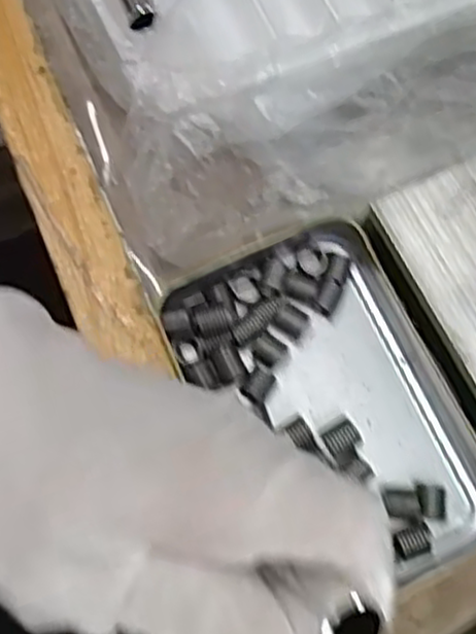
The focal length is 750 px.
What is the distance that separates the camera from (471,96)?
0.334 m

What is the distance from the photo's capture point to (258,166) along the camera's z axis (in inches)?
12.06

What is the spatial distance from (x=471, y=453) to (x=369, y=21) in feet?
0.601

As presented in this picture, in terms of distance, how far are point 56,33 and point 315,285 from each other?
17.9 centimetres

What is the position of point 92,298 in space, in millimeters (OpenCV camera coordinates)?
(-57, -8, 299)

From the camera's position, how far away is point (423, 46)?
0.320 m

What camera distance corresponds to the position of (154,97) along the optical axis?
285 millimetres

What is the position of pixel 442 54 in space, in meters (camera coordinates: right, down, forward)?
(0.093, -0.119, 0.324)

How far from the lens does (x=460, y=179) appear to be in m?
0.285

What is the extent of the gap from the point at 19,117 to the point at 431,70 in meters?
0.186

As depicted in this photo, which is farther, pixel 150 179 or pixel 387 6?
pixel 387 6

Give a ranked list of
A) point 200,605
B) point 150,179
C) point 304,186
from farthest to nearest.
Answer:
point 304,186
point 150,179
point 200,605

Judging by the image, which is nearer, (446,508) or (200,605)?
(200,605)

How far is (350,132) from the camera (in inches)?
13.00

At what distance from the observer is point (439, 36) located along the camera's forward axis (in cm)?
32.0

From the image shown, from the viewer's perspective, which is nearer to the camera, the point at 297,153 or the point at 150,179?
the point at 150,179

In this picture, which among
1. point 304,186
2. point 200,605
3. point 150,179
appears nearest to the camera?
point 200,605

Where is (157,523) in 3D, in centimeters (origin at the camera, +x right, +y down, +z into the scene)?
(-1.8, 4.4, 18.0)

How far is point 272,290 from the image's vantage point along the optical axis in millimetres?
305

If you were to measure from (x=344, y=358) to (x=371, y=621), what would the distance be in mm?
146

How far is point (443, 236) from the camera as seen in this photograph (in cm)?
28.4
